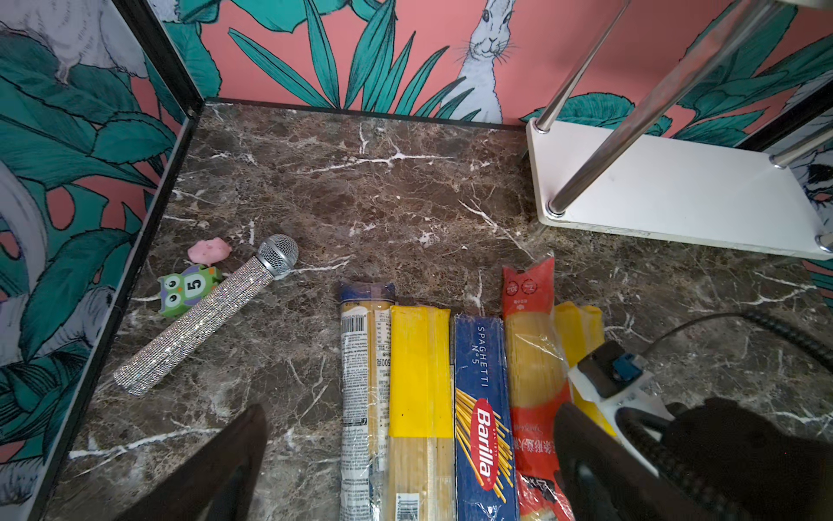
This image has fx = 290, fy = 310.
To move the owl toy to the centre of the picture, should it be slid right or left?
[A] left
[B] right
Answer: [B]
To drag the owl toy away from the centre of the photo, which way should it be pulled, left or right?
[A] left
[B] right
Answer: [A]
If someone wants the gripper to touch the glittery microphone, which way, right or left, should they move it in the camera's view?
[A] right
[B] left
Answer: [B]
